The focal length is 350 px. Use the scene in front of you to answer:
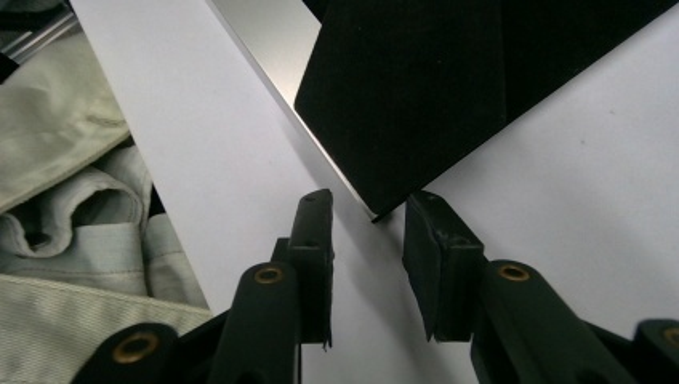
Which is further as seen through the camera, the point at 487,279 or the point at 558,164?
the point at 558,164

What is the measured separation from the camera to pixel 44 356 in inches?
5.64

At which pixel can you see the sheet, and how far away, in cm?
[401, 103], 9.9 cm

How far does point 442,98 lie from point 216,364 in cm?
8.6

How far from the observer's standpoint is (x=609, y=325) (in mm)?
105

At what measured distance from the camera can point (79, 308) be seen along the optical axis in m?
0.157

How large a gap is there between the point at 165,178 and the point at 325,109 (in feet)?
0.260

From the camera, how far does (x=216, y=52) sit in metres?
0.150

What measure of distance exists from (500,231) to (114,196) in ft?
0.642

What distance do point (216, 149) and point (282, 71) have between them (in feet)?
0.137

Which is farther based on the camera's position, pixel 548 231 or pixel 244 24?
pixel 244 24

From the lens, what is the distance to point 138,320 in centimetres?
16.4

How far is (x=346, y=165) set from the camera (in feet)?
0.348

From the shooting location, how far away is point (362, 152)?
4.08 inches

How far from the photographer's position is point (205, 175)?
0.142 meters

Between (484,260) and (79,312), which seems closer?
(484,260)

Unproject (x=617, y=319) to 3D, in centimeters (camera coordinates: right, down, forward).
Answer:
(8.4, 3.9, 10.5)

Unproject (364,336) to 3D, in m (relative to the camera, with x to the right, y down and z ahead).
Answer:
(0.009, 0.050, 0.119)
